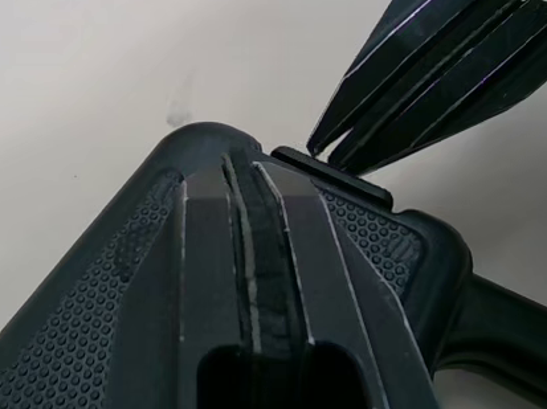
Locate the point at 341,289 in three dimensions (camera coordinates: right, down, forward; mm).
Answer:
(8, 10, 63)

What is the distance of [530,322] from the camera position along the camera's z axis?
0.108m

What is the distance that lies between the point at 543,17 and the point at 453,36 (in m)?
0.018

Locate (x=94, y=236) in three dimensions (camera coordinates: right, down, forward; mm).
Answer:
(-38, 7, 110)

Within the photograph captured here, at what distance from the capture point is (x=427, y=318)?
9.9 centimetres

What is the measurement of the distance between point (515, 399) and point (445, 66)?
6.8 centimetres

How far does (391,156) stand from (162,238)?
63 mm

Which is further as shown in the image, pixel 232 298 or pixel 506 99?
pixel 506 99

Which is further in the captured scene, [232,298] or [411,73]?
[411,73]

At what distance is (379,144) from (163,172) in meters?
0.048

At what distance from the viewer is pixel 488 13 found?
0.344 feet

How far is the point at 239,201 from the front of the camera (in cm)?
7.4

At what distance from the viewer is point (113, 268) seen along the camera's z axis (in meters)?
0.104

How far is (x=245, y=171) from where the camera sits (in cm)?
8.9

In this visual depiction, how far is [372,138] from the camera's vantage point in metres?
0.116

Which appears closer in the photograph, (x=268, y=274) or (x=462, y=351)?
(x=268, y=274)

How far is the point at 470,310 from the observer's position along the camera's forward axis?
11.0 centimetres

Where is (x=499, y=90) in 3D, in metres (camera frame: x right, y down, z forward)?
(0.045, -0.023, 0.107)

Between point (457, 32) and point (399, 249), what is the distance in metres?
0.045

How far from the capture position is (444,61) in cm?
10.7

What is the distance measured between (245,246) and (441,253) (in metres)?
0.052
